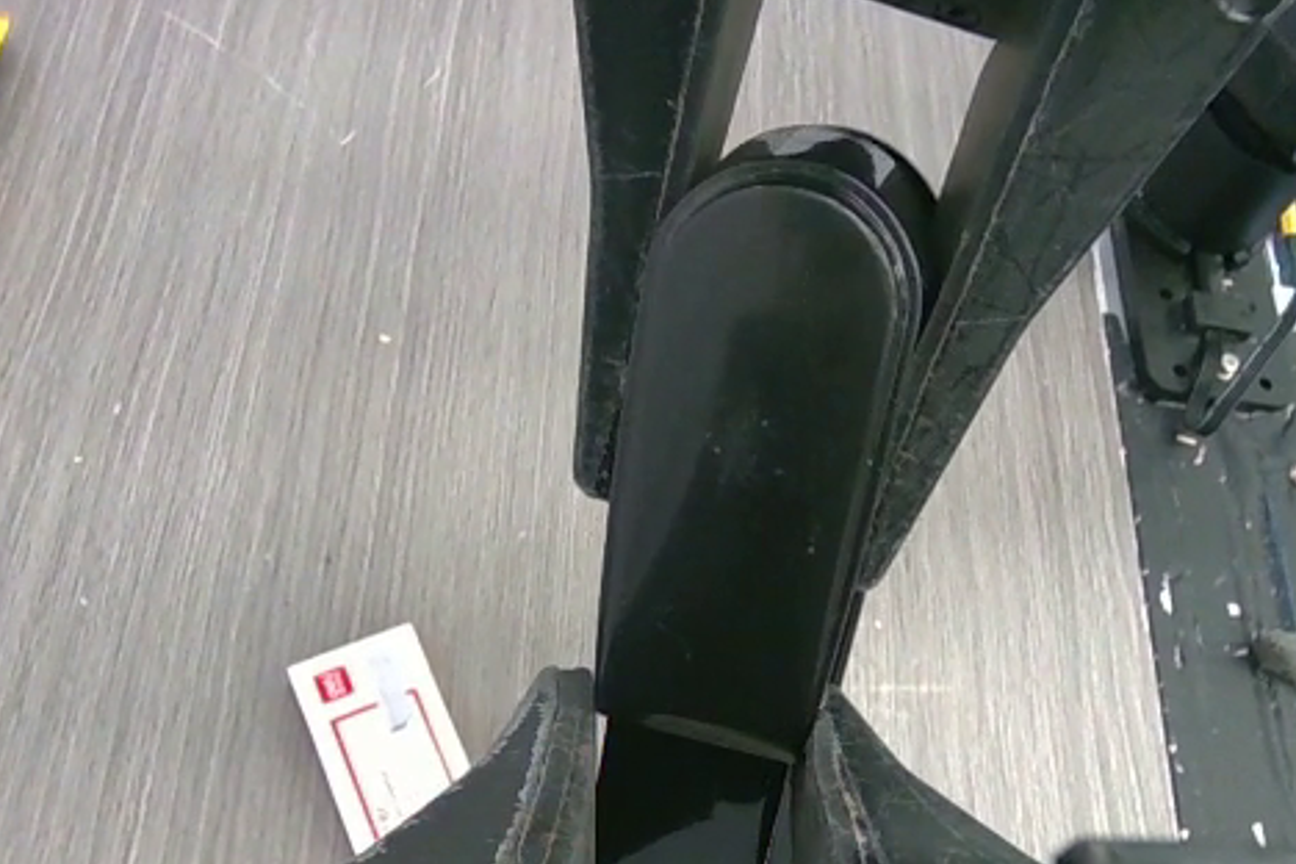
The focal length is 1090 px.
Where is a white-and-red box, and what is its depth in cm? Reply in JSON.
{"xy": [369, 696], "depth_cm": 32.7}
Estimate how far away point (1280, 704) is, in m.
0.40
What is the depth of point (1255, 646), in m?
0.40
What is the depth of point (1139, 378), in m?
0.45
